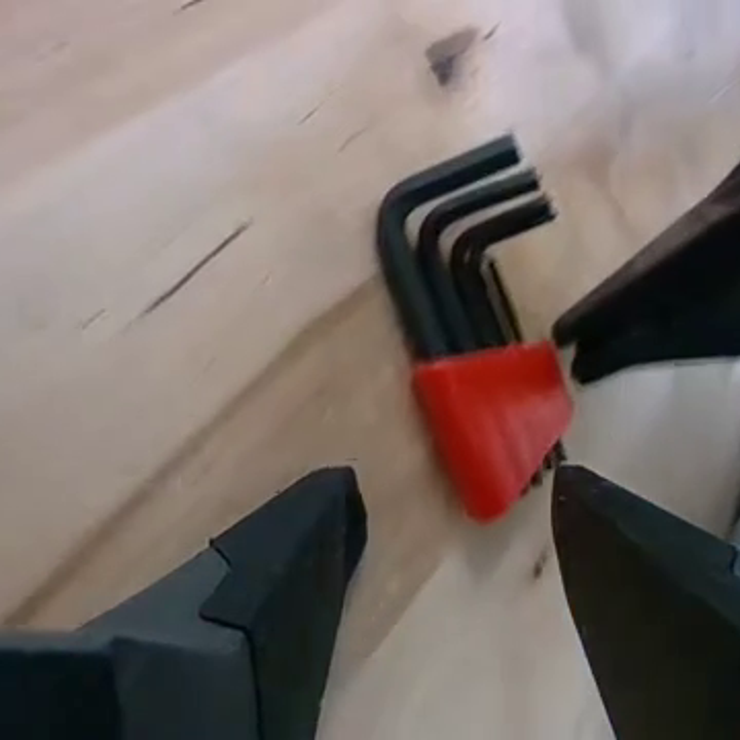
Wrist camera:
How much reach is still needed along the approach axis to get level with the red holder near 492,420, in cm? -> It's 1.4 cm.
